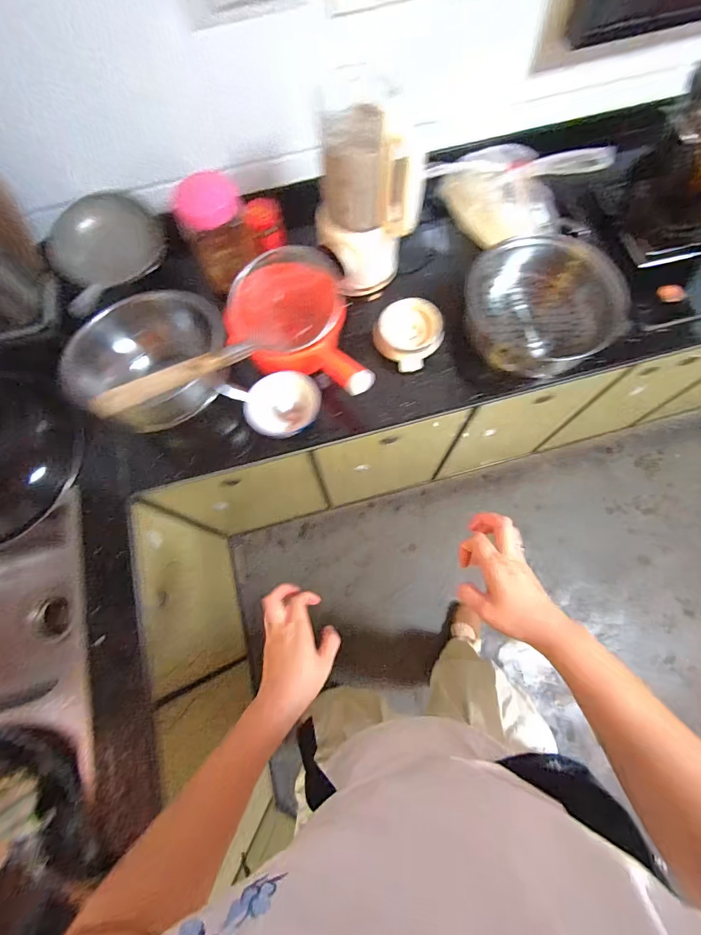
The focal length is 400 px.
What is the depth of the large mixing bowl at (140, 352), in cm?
70.1
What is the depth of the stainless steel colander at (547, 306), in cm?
75.3
